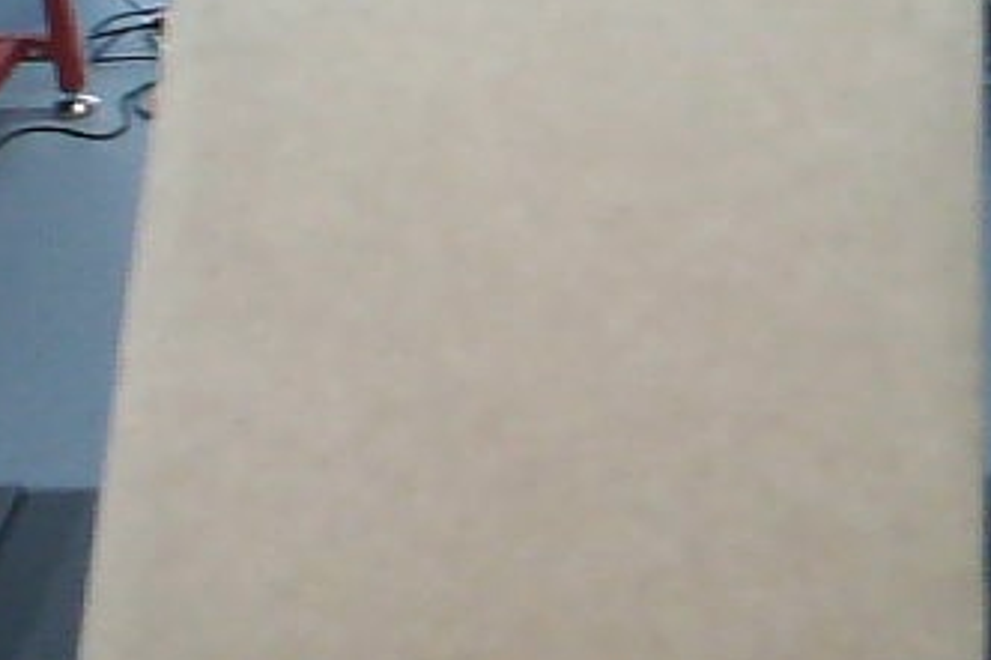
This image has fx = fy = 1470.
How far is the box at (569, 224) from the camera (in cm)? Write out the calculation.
Physical span ≈ 4.6 cm
Edges: (138, 221), (979, 227)
Span in pixels = √((979 − 138)² + (227 − 221)²) = 841 px
Depth = focal length × physical span ÷ span in pixels = 1470 × 4.6 ÷ 841 = 8.0 cm
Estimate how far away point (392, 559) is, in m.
0.08
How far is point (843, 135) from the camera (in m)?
0.08
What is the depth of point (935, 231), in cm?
7.9
